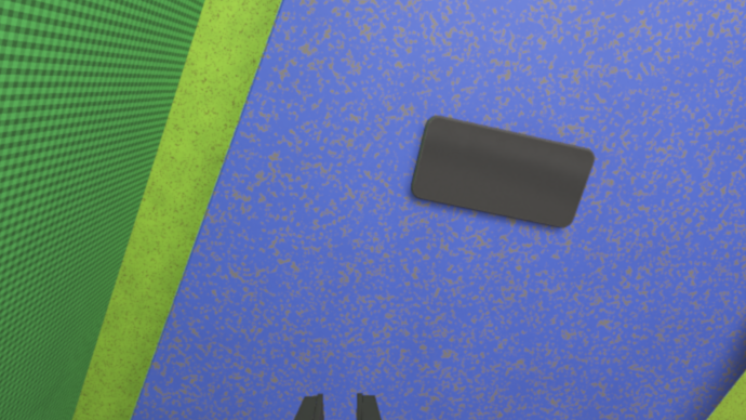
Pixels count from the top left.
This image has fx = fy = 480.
Determine whether the phone is positioned to the right of the gripper in the frame. Answer yes or no.
Yes

Determine whether pixel (506, 372) is positioned to the right of the gripper in the frame. Answer yes or no.
Yes

Determine whether pixel (653, 89) is positioned to the right of the gripper in the frame. Answer yes or no.
Yes

on the wrist cam picture how far up or down is the phone from where the fingers aim
Reply in plain English.
The up/down move of the end effector in its own frame that lines it up with the phone is 1.9 inches up.

Along the line the hand is pointing, how far ahead of the fingertips does the phone lie? Reply in plain English.
Along the tool axis, the phone sits beyond the tool tip by 10.1 inches.

